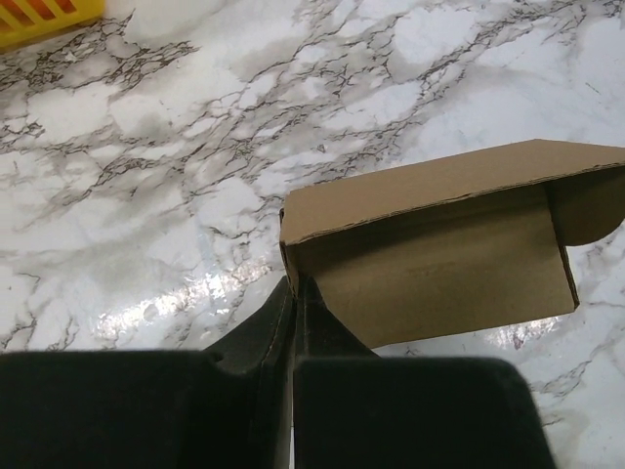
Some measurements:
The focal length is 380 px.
aligned with the box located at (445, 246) within 3 centimetres?

Nope

Would you say the yellow basket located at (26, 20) is less than 40 centimetres from the gripper's fingertips?

Yep

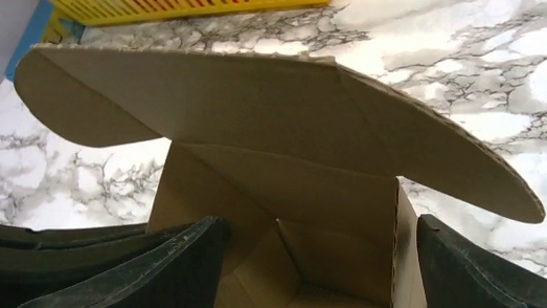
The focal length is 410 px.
aligned with the box located at (292, 148) within 1 centimetre?

Nope

